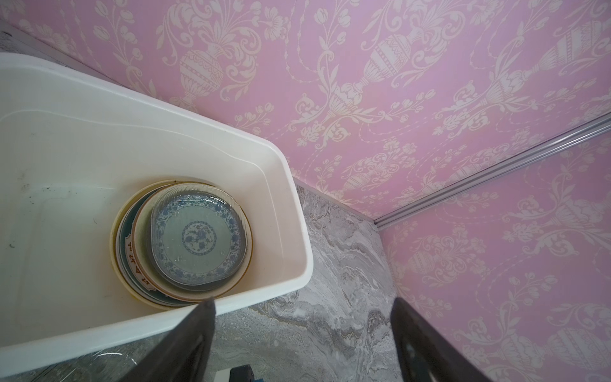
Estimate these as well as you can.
- Between the blue-patterned plate at column 198, row 238 and the surface at column 231, row 101, which is further from where the shot was taken?
- The surface at column 231, row 101
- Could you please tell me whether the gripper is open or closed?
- The gripper is open, with a wide gap between its two dark fingers.
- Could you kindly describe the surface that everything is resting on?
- It is a grey surface with a veined, marble-like pattern.
- Let me check the distance from the surface at column 231, row 101 to the blue-patterned plate at column 198, row 238. Use inches.
- 12.0 inches
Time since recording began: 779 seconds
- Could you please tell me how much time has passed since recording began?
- 779 seconds
- If I'm looking through this camera, how far away is the surface at column 240, row 107 in inches?
- 20.1 inches
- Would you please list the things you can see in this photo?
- I can see a tub, some stacked dishes, part of a clear object at the lower left, patterned walls and the gripper's fingers.
- How far from the camera would you say the surface at column 285, row 37 is in inches?
- 16.1 inches
